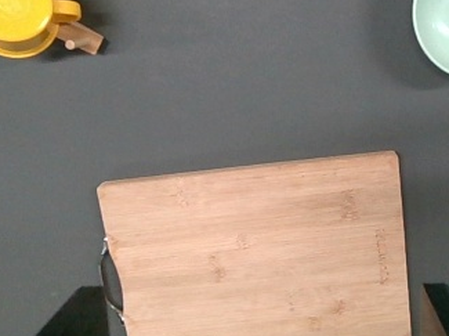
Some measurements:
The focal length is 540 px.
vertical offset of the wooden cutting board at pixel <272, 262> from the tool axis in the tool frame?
0.14 meters down
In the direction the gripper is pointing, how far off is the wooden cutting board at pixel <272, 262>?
0.43 meters
